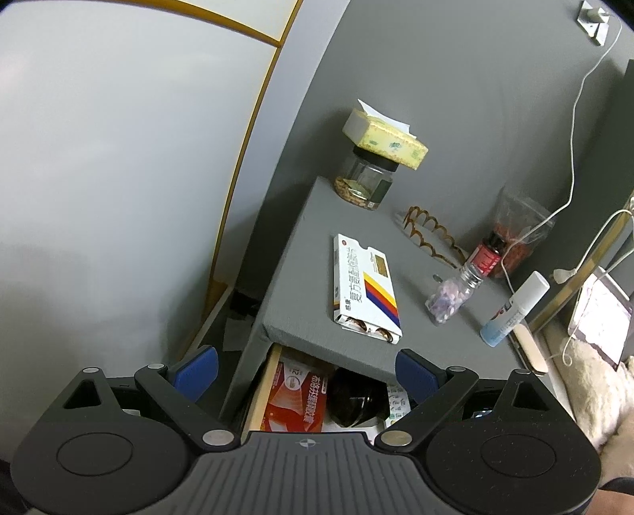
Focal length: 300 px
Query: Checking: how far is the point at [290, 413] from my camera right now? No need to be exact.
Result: Around 30 centimetres.
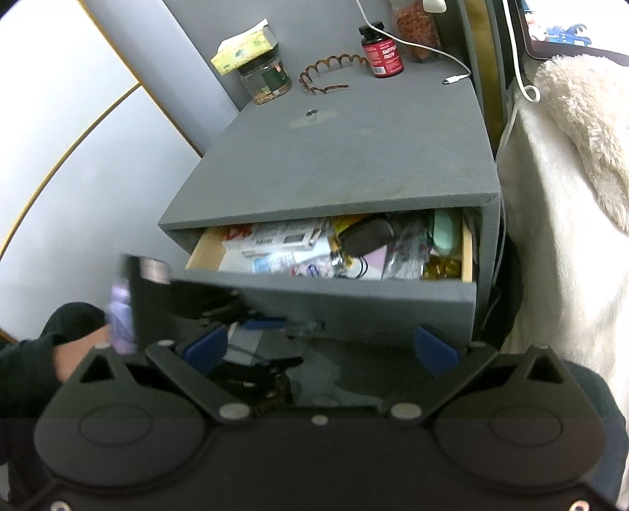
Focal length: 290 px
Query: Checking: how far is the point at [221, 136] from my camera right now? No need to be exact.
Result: Around 53 centimetres.
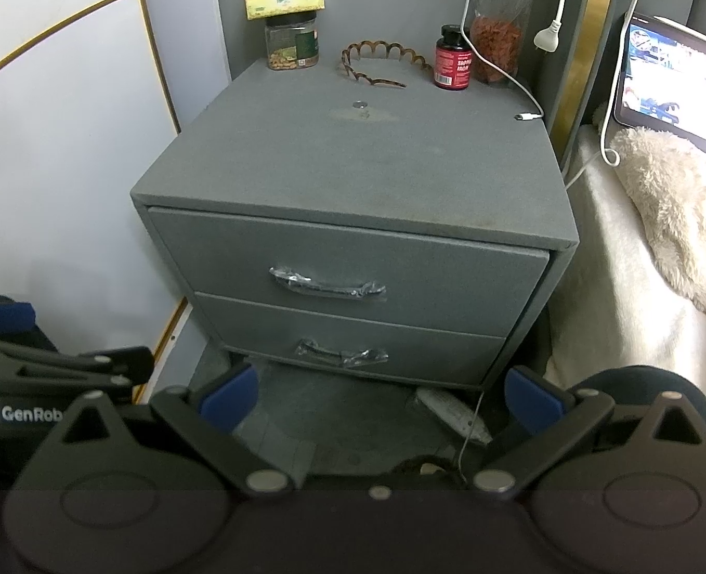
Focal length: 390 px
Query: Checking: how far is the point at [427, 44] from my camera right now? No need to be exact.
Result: Around 56 centimetres.
